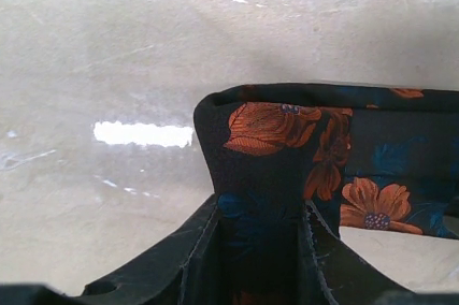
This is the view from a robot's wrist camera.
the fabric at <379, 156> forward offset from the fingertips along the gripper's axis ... 4.7 cm
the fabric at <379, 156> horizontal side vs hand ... right
